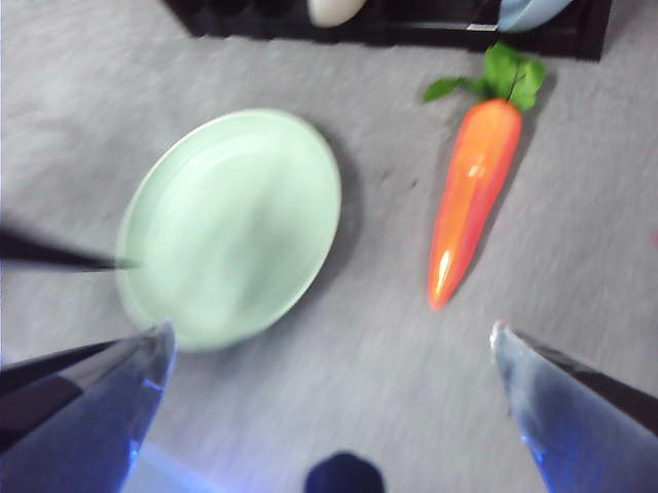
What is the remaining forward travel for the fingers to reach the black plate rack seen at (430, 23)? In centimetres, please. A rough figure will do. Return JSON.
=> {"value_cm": 30}
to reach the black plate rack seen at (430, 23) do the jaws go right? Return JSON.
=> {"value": true}
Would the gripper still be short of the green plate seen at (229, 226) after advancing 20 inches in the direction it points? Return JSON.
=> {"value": false}
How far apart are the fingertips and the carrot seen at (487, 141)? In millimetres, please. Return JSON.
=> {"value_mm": 219}
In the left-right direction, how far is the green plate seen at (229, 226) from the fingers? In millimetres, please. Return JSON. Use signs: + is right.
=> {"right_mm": -91}
